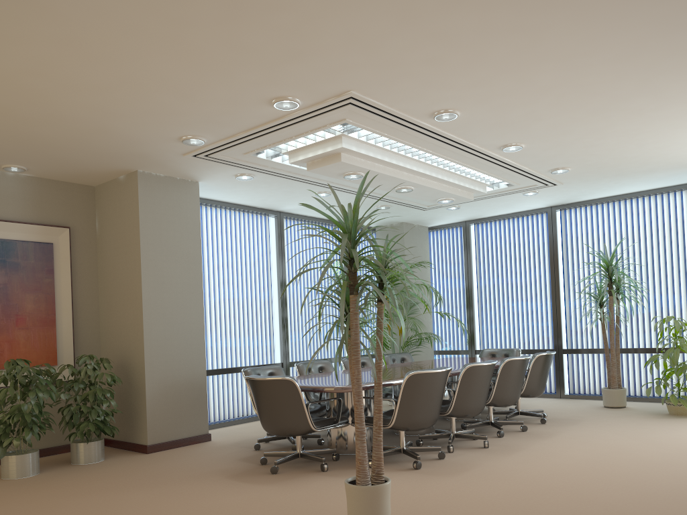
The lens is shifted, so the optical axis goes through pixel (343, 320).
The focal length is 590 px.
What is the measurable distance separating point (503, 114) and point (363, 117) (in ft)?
3.99

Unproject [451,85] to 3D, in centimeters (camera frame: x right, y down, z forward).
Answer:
(81, -178, 447)

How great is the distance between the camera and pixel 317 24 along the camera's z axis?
350 cm

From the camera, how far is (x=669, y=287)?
27.6 feet

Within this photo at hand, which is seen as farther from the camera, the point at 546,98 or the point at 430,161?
the point at 430,161

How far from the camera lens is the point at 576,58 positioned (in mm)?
4095

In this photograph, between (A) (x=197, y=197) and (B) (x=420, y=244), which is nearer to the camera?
(A) (x=197, y=197)

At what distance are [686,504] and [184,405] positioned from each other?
4.92 metres

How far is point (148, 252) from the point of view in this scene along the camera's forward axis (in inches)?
252

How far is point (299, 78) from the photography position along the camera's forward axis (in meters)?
4.24

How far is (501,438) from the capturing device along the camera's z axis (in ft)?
20.7

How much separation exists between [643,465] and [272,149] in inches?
174

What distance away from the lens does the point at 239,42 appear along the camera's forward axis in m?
3.68

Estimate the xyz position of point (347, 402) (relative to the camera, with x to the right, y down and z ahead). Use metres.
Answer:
(0.04, 0.81, 5.83)

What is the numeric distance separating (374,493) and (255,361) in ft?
18.4

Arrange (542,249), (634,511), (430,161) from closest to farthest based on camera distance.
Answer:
(634,511)
(430,161)
(542,249)

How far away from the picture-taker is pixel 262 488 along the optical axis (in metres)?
4.69

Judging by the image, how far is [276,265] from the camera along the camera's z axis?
883cm

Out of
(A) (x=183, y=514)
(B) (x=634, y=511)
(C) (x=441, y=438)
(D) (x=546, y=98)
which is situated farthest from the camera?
(C) (x=441, y=438)

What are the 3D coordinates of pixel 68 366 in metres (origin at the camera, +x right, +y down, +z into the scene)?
(-2.90, 0.49, 6.24)

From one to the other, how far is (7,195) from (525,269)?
24.6ft

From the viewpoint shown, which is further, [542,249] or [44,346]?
[542,249]

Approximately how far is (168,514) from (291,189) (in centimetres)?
459
